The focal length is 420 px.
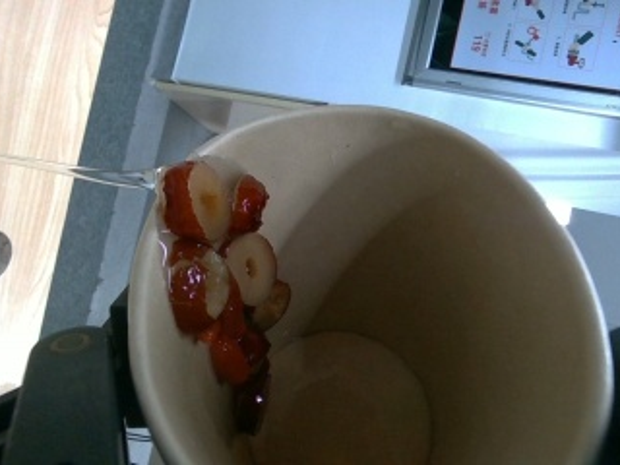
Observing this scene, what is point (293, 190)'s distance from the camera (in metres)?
0.11

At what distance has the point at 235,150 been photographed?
88 millimetres

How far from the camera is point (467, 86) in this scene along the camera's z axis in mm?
1369

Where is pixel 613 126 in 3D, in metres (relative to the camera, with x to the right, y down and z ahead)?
(0.929, -0.324, 1.309)

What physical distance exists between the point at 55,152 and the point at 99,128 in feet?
3.34

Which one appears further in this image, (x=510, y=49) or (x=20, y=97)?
(x=510, y=49)

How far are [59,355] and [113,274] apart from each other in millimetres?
1646

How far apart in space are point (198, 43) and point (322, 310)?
160.6cm

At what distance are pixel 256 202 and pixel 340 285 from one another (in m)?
0.07

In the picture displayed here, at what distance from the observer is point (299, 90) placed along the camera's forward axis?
1.47 m

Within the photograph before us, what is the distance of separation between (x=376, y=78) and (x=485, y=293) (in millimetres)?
1447

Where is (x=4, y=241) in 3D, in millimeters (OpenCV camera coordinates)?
(-285, 8, 382)

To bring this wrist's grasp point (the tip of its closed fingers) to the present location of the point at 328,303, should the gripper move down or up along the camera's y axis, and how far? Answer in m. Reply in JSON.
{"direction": "down", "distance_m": 0.019}

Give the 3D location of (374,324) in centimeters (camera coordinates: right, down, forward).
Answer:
(2.4, 3.4, 15.4)

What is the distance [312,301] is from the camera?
15.0 cm

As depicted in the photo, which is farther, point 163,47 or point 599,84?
point 163,47

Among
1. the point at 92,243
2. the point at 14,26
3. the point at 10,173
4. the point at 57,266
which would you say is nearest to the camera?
the point at 14,26

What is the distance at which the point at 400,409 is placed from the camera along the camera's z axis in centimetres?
13.7

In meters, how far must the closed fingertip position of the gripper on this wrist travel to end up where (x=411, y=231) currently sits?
0.02

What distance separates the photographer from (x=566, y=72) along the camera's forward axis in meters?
1.32

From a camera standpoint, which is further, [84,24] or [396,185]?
[84,24]

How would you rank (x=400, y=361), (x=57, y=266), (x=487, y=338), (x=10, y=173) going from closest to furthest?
(x=487, y=338) → (x=400, y=361) → (x=10, y=173) → (x=57, y=266)

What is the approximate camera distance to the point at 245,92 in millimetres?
1500

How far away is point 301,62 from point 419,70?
0.40 m

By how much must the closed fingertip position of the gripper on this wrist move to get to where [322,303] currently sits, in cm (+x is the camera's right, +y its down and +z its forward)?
(-0.1, 1.9, 4.0)

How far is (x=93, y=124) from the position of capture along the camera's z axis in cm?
128.5

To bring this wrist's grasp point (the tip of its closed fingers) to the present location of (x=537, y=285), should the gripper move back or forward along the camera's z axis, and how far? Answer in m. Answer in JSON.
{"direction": "back", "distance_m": 0.034}
